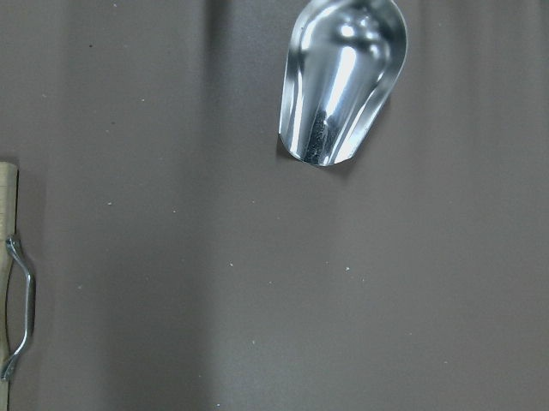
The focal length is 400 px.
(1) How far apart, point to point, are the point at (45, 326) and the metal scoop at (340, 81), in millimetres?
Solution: 328 mm
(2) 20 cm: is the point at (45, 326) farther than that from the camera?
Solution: yes
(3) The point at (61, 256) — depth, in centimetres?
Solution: 34.1 cm
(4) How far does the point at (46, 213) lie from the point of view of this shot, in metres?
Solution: 0.343 m
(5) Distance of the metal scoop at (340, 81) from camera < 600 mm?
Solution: yes
